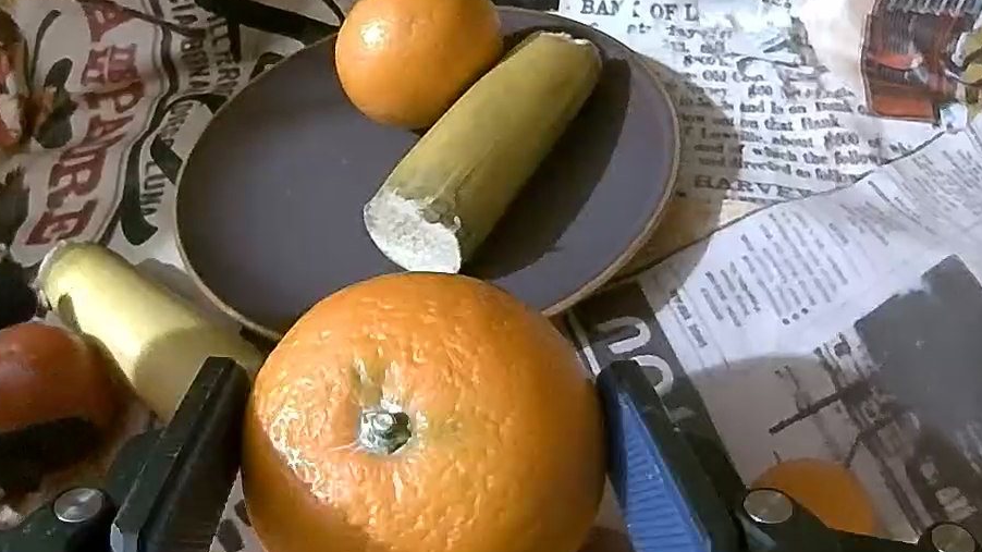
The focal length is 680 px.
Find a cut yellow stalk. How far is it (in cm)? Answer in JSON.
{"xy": [492, 152], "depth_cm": 21.7}
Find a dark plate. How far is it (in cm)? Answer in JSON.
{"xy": [285, 196], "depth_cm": 26.7}
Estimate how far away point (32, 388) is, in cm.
18.4
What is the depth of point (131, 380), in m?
0.203
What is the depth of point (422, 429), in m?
0.092
